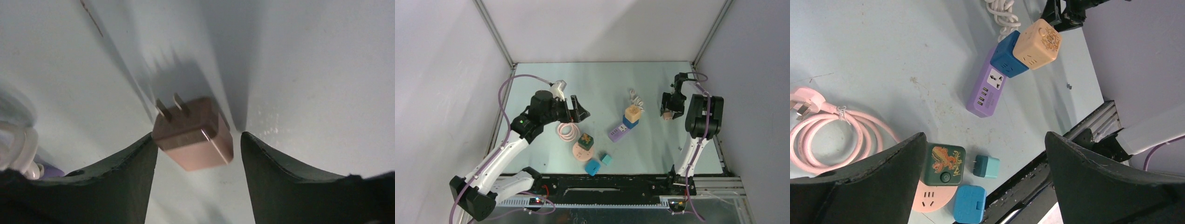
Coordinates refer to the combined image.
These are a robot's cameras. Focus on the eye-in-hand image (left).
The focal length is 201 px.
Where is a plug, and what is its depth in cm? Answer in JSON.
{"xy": [193, 138], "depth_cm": 11.8}
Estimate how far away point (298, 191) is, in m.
0.061
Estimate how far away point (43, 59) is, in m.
0.120
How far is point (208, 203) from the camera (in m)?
0.249
